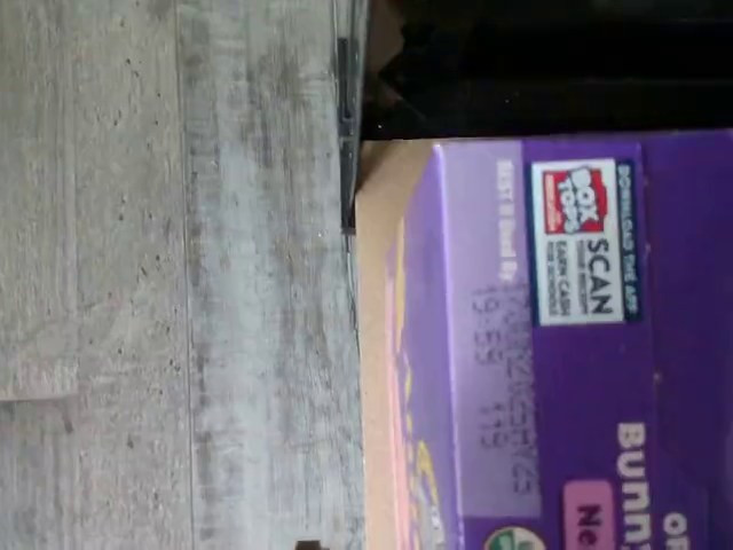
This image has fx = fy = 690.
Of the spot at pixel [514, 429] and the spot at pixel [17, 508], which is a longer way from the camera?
spot at pixel [17, 508]
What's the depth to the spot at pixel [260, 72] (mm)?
384
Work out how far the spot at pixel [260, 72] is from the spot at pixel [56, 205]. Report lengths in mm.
131
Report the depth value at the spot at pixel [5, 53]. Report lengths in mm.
374
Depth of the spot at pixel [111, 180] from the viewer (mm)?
374
